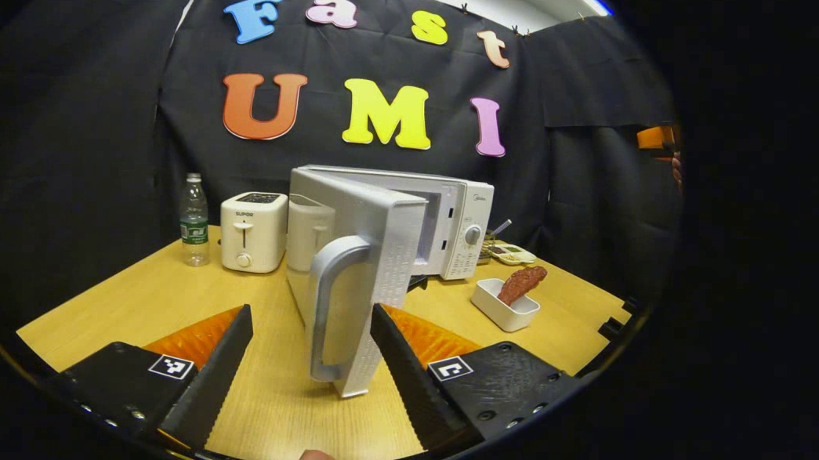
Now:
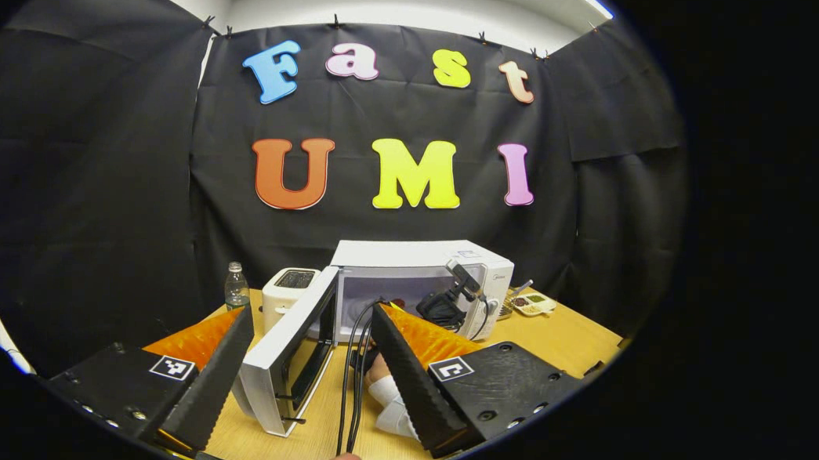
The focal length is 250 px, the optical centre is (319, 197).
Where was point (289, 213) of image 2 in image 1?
[255, 144]
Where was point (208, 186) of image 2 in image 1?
[175, 119]
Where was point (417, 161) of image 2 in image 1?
[389, 101]
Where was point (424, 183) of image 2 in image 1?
[395, 122]
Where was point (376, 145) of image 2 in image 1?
[349, 83]
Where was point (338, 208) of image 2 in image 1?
[306, 141]
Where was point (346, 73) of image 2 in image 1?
[325, 20]
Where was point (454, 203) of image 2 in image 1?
[425, 144]
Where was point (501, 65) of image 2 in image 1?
[479, 32]
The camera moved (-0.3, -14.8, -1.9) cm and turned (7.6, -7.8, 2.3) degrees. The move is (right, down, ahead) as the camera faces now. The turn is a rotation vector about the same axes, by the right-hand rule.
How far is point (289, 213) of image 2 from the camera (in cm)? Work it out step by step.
Match in image 1: (255, 144)
Lens distortion: too large to triangulate
Estimated depth: about 88.1 cm
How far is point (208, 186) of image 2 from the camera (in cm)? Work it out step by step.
Match in image 1: (175, 119)
Lens distortion: too large to triangulate
Estimated depth: about 89.0 cm
